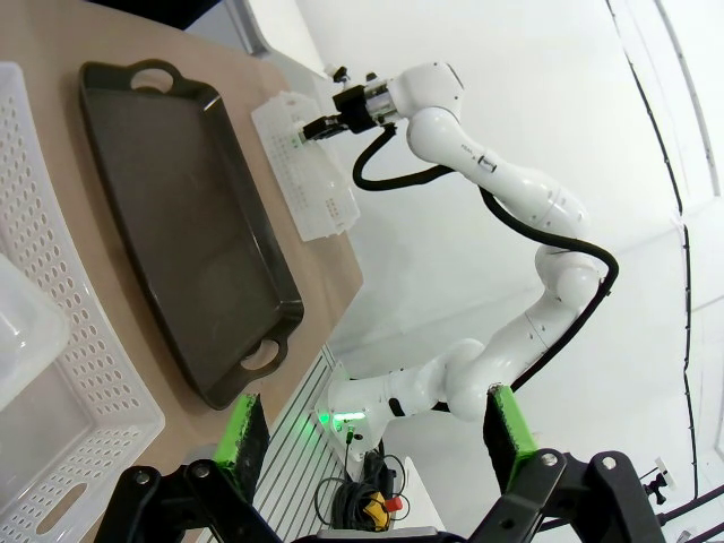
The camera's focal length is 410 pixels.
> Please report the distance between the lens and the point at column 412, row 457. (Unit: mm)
It's about 1916 millimeters away.
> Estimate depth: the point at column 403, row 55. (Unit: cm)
Close to 137.9 centimeters.
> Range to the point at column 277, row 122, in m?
Its depth is about 0.687 meters.
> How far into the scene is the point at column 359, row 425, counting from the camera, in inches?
About 37.0 inches.
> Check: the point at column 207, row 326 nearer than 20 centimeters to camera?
no
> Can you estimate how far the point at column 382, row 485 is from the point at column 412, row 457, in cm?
~92.4 centimeters
